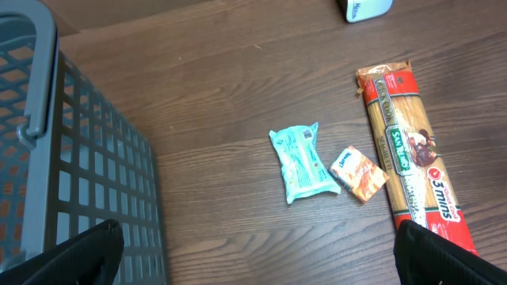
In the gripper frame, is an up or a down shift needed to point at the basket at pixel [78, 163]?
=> down
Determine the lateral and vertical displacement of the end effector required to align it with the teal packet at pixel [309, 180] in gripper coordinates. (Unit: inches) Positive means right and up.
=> [+3.3, -6.0]
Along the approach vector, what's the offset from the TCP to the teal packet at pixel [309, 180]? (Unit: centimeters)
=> 25.5
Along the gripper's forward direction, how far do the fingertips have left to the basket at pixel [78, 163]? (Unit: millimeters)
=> 135
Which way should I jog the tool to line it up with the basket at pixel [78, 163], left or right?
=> left
